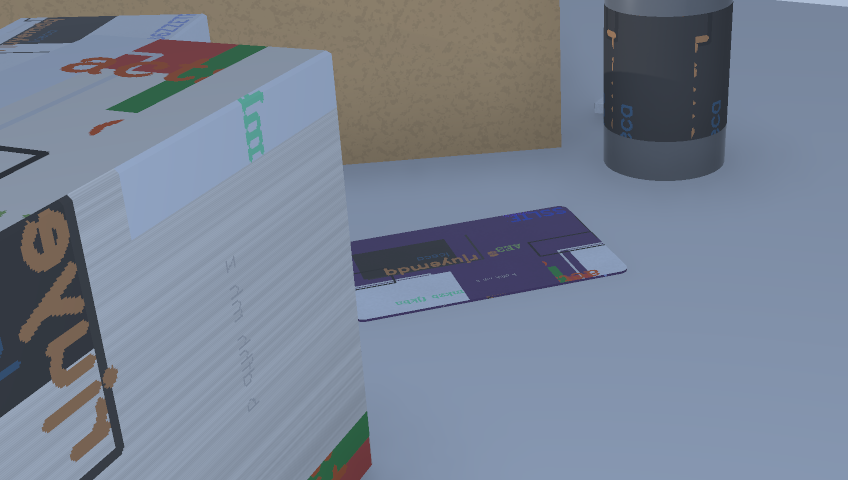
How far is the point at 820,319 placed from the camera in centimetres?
31.3

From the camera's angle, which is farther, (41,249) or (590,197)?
(590,197)

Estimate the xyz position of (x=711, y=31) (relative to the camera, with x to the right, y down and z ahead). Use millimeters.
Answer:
(99, -71, 388)

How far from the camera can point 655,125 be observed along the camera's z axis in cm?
40.0

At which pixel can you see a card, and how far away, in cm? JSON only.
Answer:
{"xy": [476, 262], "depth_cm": 35.6}

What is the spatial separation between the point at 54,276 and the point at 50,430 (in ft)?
0.074

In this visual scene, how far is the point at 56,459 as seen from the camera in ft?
0.541

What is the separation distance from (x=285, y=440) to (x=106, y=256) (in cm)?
7.0

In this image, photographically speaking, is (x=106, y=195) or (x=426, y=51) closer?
(x=106, y=195)

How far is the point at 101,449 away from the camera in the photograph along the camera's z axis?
0.174 metres

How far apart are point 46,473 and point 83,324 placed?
2.2 centimetres

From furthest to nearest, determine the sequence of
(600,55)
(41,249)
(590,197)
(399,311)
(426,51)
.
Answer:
(600,55) > (426,51) > (590,197) > (399,311) > (41,249)

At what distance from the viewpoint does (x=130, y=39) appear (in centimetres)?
23.9

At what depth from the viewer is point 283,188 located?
0.213 m

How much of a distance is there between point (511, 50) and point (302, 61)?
223mm

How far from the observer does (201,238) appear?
191 mm

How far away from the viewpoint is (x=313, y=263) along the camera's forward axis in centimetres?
22.7

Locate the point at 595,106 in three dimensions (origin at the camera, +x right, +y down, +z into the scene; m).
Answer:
(0.071, -0.056, 0.471)
